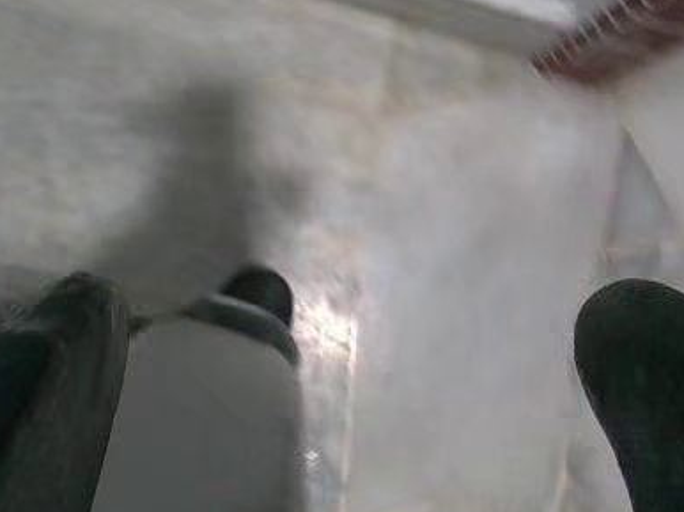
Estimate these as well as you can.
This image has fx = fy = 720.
What's the distance to the spot at pixel 466,257 from the camera position, in centimeters? Format: JSON
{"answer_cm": 60.9}

Give the 3D distance separating the spot at pixel 644,211 and the spot at pixel 466,257. Answer in centimeters. Format: JSON
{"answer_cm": 15.3}

How far does the camera sit from the spot at pixel 268,41, in centimeters? Format: JSON
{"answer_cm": 58.2}

What is the depth value of the spot at pixel 149,181, in centimeters? Format: JSON
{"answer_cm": 58.2}

Taking depth into account, what's the distance between the spot at pixel 268,41 and the spot at pixel 413,468, in centimeters? Format: JSON
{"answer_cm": 37.6}

